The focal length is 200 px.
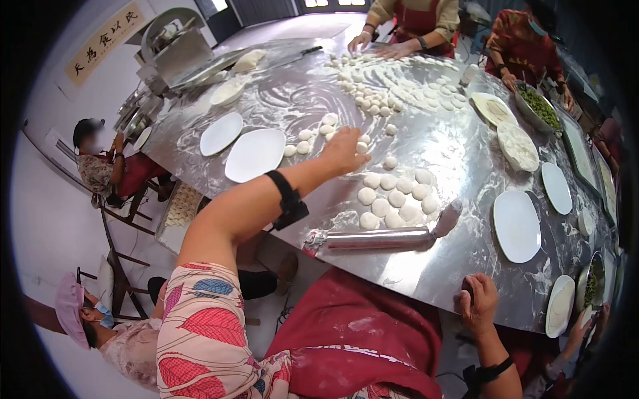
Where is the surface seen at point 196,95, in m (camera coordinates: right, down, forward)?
(-0.686, -0.597, 0.828)

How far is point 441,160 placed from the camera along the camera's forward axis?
0.44 meters

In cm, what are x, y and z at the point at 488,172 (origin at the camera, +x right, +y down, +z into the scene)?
(43.7, -8.9, 40.3)

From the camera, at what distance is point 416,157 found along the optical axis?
1.490ft

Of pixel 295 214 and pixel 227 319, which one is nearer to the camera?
pixel 227 319

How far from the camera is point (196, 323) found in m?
0.13

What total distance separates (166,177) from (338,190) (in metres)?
1.44

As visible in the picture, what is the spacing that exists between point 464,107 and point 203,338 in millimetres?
798

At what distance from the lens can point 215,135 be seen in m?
0.59

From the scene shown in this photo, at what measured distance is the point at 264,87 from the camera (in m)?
0.69

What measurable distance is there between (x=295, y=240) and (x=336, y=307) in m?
0.17

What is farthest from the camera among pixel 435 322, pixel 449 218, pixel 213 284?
pixel 435 322

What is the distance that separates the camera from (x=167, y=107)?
817 millimetres

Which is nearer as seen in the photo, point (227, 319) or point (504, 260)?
point (227, 319)

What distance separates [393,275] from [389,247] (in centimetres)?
5.9

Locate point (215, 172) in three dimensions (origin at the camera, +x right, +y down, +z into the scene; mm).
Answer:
(-331, -101, 560)

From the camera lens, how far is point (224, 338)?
13.3cm

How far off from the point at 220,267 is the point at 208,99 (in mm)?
918

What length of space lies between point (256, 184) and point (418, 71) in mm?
733

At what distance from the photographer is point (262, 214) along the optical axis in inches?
10.80

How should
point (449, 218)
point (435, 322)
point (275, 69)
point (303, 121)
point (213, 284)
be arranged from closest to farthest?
point (213, 284) → point (449, 218) → point (435, 322) → point (303, 121) → point (275, 69)

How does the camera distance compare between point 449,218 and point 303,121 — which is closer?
point 449,218

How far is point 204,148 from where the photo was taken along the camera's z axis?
1.930ft
